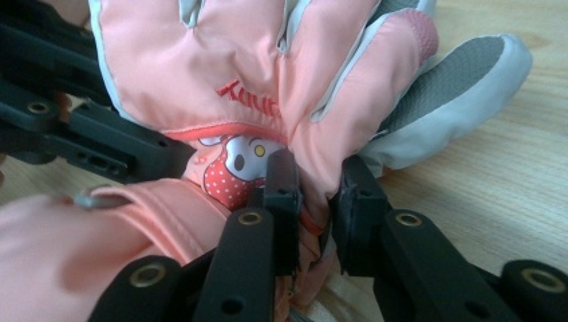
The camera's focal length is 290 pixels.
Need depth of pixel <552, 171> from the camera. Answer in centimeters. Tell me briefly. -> The estimated depth of pixel <552, 171> from the camera is 10.7 cm.
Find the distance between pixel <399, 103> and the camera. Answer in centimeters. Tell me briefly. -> The camera is separated from pixel <399, 103> by 9.3 cm.
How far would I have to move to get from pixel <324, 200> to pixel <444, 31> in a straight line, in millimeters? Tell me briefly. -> From pixel <324, 200> to pixel <444, 31> it is 110 mm.
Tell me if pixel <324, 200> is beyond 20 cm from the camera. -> nope
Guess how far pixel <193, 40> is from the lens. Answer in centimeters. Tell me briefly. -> The distance from the camera to pixel <193, 40> is 8.6 cm.
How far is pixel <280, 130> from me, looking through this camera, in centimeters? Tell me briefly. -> Pixel <280, 130> has a depth from the camera of 10.0 cm.
